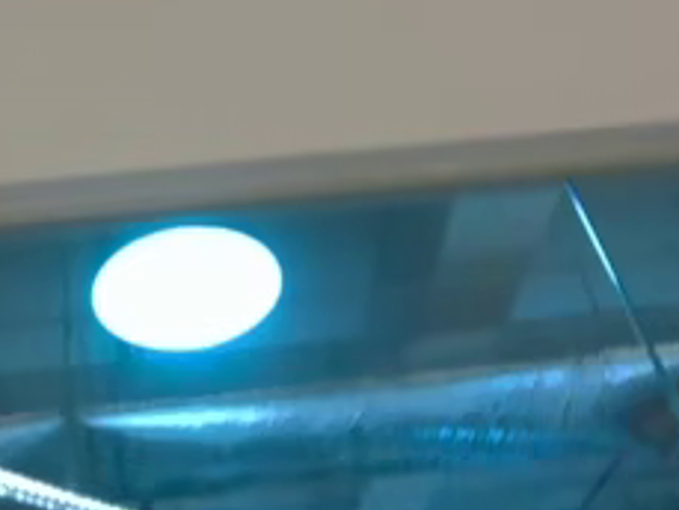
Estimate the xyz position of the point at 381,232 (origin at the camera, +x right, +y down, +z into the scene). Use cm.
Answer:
(4.7, -2.8, 126.7)

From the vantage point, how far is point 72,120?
3.882ft

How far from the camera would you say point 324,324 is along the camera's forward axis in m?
1.18

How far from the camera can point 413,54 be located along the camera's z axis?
1294 mm

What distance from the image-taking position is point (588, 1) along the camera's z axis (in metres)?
1.37

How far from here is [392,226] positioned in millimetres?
1277

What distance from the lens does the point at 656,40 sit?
4.421ft

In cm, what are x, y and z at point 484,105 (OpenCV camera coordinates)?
(17.2, -18.6, 126.0)

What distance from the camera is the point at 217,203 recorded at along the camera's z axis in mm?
1196

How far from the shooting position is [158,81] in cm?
122.9

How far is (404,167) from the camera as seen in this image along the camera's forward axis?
4.005 feet

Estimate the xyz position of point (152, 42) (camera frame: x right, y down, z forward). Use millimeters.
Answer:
(-249, -282, 1262)

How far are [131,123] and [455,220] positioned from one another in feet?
1.42
